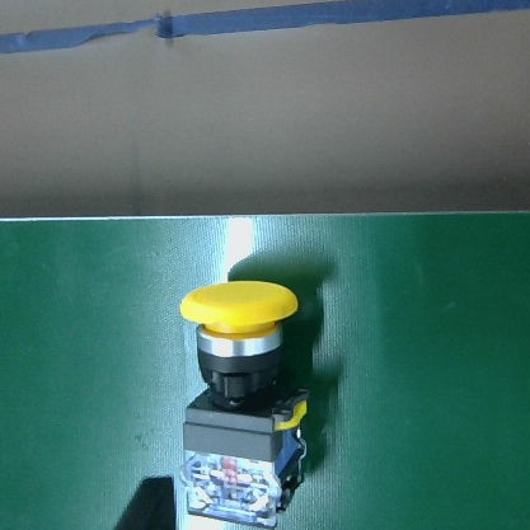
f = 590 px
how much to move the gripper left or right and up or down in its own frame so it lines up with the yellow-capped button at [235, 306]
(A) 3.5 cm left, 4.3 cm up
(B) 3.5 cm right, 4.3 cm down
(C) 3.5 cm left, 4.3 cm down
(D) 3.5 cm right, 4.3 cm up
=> A
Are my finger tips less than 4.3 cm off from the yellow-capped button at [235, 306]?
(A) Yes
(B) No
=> B
